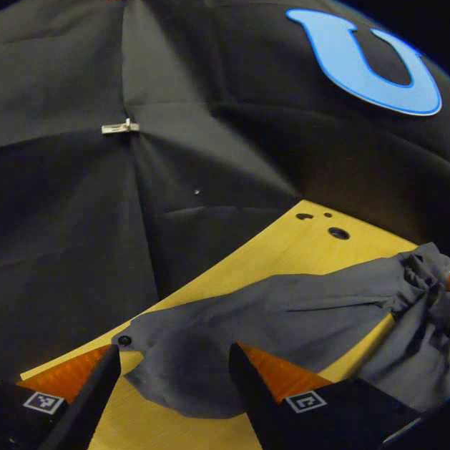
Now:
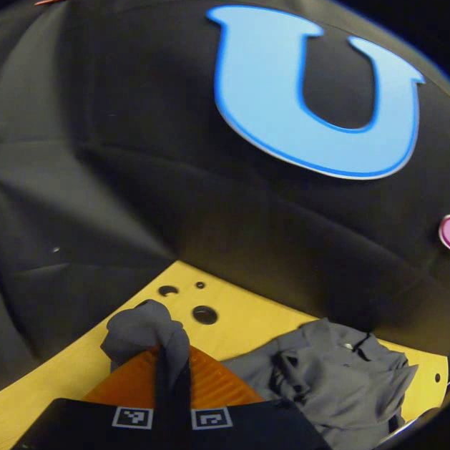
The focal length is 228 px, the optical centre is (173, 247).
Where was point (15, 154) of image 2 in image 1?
[159, 111]
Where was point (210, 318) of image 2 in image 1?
[344, 235]
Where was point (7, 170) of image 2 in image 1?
[152, 125]
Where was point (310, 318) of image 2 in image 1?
[414, 246]
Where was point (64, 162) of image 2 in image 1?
[203, 118]
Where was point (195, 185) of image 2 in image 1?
[319, 128]
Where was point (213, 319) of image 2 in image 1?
[346, 236]
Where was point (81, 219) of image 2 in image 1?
[224, 164]
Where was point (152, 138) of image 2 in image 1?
[281, 95]
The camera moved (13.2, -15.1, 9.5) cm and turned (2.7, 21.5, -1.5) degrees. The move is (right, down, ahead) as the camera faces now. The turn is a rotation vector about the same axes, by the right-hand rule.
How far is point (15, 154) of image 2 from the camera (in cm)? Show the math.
In image 1: (159, 111)
Lens distortion: too large to triangulate
Depth ≈ 36.5 cm
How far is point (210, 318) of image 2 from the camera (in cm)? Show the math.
In image 1: (344, 235)
Lens distortion: too large to triangulate
Depth ≈ 42.2 cm
